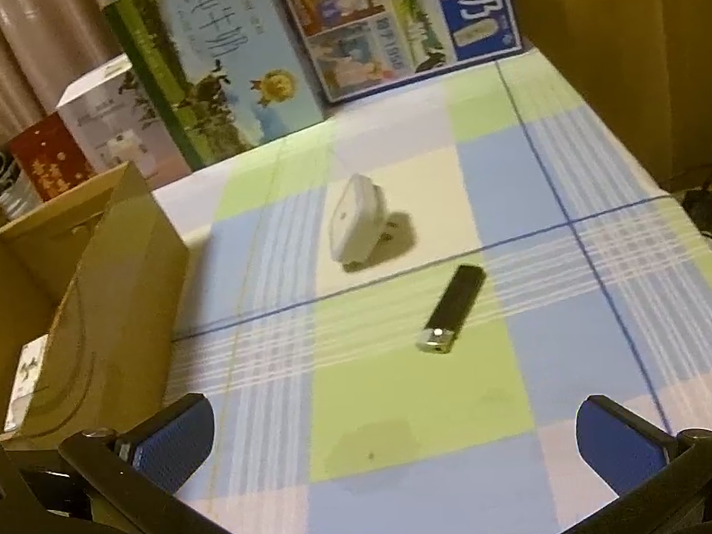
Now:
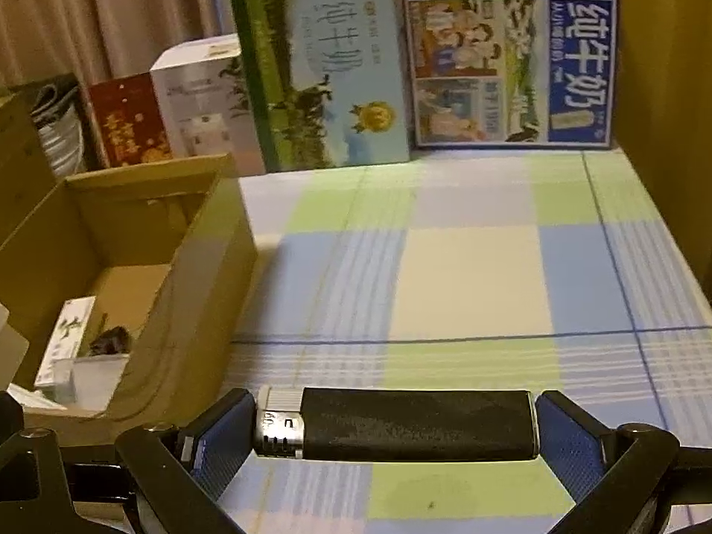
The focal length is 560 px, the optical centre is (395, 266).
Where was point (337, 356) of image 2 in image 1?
[270, 327]
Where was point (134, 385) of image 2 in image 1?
[53, 398]
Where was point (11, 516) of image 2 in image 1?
on the gripper
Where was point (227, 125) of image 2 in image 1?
[141, 137]
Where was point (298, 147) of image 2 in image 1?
[213, 138]
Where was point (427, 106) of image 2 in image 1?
[327, 61]
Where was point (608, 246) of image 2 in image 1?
[531, 144]
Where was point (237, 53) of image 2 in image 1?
[129, 66]
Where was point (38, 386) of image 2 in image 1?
[7, 430]
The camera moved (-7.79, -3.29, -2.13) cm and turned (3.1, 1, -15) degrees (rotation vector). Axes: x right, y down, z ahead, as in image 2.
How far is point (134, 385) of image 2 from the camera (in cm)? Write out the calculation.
In image 1: (53, 398)
Lens distortion: too large to triangulate
Estimated depth ≈ 30.6 cm
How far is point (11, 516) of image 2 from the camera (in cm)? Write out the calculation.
In image 1: it moves with the camera, so can't triangulate
Estimated depth ≈ 5.6 cm
